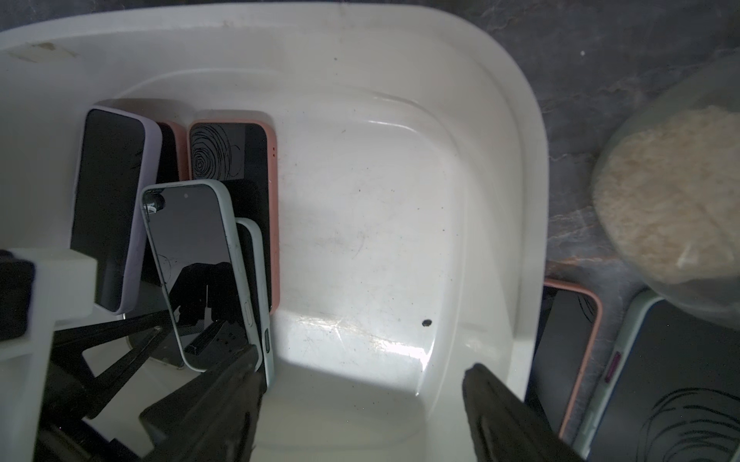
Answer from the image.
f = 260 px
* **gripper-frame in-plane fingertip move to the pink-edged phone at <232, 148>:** Left by 10.2 centimeters and up by 5.2 centimeters
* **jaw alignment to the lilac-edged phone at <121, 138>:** Left by 19.0 centimeters and up by 5.8 centimeters
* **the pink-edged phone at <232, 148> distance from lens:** 19.8 centimeters
